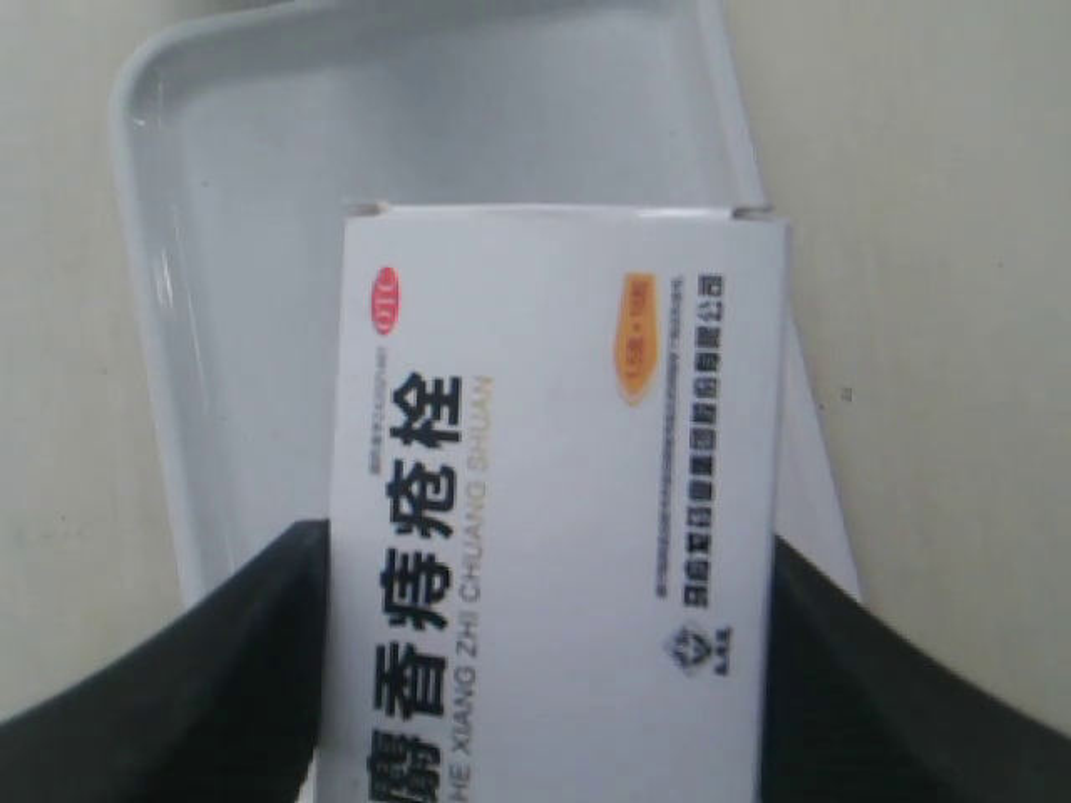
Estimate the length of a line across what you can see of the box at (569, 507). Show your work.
Actual size ≈ 5.8 cm
Opposite edges: (331, 496), (771, 517)
Apparent size = √((771 - 331)² + (517 - 496)²) = 441 px
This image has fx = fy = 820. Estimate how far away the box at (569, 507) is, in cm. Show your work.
Distance from the camera = focal length · actual size / apparent size = 820 · 5.8 / 441 = 10.8 cm
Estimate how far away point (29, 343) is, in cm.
27.0
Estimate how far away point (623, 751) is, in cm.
10.2
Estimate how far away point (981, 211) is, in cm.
25.6
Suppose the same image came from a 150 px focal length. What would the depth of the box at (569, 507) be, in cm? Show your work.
Distance from the camera = focal length · actual size / apparent size = 150 · 5.8 / 441 = 2.0 cm
